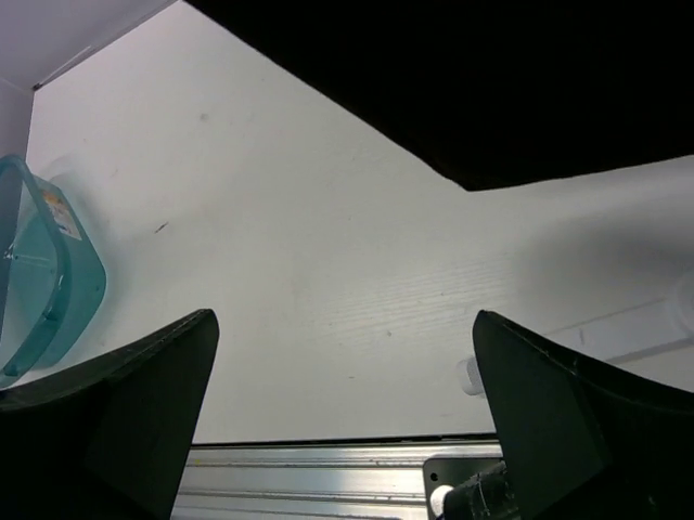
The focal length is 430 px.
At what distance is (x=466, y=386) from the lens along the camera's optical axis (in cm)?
35.2

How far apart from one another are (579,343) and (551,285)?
0.054 m

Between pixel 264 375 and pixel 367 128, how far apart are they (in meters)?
0.296

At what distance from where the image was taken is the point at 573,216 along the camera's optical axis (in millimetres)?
357

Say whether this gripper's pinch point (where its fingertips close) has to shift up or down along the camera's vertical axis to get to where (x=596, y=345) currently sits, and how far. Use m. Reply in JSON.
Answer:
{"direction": "down", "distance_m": 0.046}

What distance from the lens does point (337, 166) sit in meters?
0.483

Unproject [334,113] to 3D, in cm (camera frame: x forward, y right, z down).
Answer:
(50.3, -1.2, -17.1)

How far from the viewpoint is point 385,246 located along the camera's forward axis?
43.3 cm

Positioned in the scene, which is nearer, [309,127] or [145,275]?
[309,127]

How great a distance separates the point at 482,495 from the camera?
0.770 ft

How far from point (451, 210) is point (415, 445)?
0.218m

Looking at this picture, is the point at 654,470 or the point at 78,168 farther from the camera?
the point at 78,168

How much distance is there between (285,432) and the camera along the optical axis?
0.440m

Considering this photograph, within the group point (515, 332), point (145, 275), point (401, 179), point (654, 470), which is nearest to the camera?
point (654, 470)

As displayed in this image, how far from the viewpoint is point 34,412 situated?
65 mm

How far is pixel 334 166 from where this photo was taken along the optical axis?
0.486 meters

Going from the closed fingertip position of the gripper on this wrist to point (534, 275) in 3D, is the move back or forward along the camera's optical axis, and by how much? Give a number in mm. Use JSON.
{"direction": "forward", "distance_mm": 213}

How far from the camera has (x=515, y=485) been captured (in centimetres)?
11.0

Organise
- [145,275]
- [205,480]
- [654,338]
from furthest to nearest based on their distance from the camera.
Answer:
[145,275], [205,480], [654,338]

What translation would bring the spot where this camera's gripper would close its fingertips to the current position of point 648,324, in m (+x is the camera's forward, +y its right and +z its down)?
(0.153, 0.221, 0.029)

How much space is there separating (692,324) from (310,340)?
32.0 cm

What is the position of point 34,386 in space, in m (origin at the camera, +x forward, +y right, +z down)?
(0.083, -0.061, 0.025)

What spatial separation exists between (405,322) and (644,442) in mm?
346

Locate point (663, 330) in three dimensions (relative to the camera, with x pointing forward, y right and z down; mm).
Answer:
(297, 224, 51)

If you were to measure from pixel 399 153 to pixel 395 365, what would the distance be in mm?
217

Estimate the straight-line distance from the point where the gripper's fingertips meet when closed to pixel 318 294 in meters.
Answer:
0.310

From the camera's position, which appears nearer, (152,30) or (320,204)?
(320,204)
